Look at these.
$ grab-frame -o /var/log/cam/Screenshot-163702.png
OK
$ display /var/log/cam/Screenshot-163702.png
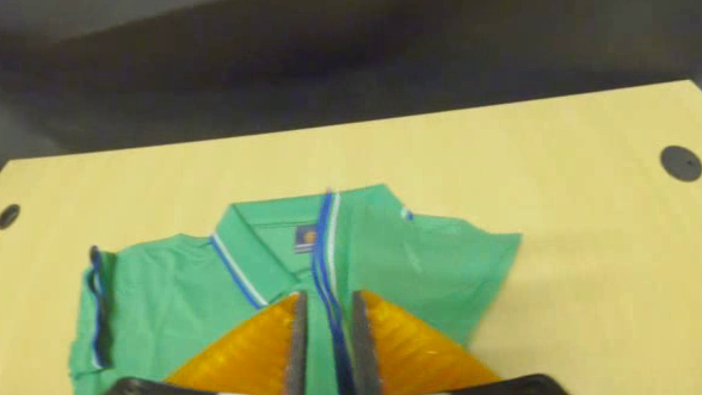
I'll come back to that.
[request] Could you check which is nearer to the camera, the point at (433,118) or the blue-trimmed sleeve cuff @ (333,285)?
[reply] The blue-trimmed sleeve cuff @ (333,285).
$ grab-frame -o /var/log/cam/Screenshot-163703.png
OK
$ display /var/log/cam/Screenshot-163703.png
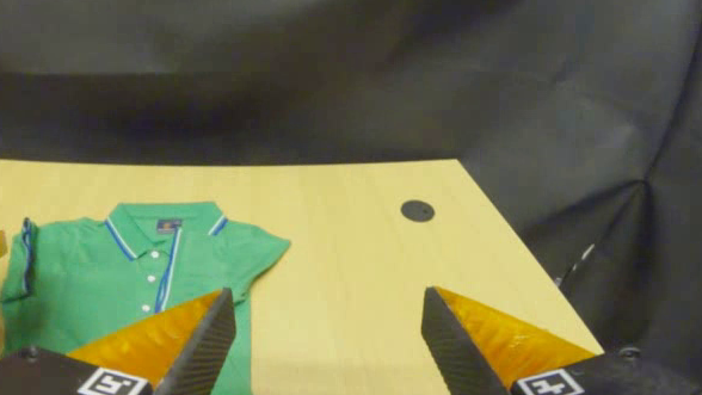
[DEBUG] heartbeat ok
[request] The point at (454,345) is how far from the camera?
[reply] ~11.8cm.
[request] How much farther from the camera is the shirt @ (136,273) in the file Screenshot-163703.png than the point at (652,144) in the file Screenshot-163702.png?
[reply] 8.0cm.
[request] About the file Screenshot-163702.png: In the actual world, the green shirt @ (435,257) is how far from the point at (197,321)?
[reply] ~19.5cm.
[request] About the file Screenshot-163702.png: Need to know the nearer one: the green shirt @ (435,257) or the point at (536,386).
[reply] The point at (536,386).
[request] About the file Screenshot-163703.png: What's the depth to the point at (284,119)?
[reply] ~62.9cm.
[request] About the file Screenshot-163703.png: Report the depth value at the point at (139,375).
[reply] ~8.6cm.
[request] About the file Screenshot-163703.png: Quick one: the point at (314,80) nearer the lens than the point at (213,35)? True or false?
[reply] False.
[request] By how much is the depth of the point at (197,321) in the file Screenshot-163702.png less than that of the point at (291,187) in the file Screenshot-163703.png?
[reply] 34.7cm.
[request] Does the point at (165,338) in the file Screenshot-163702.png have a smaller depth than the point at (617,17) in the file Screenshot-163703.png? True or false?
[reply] True.
